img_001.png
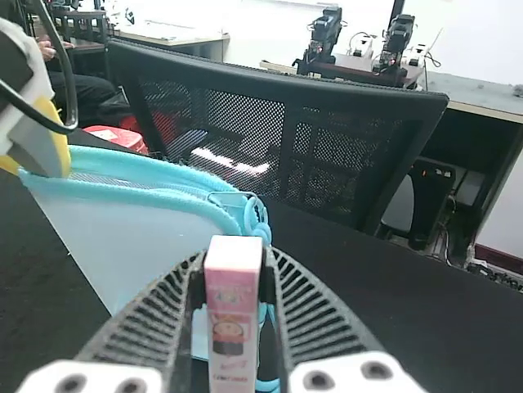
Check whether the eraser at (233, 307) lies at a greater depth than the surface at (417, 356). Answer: no
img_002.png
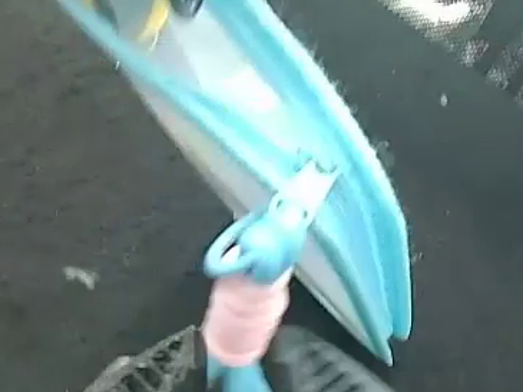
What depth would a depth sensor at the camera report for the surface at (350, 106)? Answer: The depth is 43.3 centimeters.
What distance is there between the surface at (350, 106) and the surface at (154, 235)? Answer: 16.9 centimeters or so.
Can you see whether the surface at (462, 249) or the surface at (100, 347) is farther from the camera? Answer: That would be the surface at (462, 249).
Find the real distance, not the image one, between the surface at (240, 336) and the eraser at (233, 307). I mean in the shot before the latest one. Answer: About 1.3 centimeters, straight-line.
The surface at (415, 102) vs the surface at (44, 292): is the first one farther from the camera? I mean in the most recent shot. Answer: yes
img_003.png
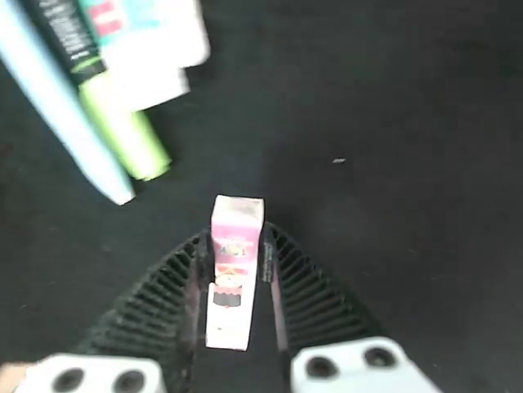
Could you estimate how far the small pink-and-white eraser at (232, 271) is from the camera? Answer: Roughly 13.0 centimeters.
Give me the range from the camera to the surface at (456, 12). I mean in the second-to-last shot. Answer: 55.2 centimeters, roughly.
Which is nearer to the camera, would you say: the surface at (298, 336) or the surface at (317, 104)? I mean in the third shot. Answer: The surface at (298, 336) is nearer.
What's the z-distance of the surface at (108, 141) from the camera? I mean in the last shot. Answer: The surface at (108, 141) sits about 14.9 centimeters away.
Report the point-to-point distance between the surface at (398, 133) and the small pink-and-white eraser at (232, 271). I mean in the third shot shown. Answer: They're about 8.6 centimeters apart.
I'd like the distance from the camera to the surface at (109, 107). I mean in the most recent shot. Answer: Estimated at 14.0 centimeters.
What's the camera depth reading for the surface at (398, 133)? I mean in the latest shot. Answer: Somewhere near 15.1 centimeters.
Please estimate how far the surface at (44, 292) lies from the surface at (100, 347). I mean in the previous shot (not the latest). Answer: Best guess: 3.9 centimeters.
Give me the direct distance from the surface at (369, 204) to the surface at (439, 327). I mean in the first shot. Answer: About 22.3 centimeters.
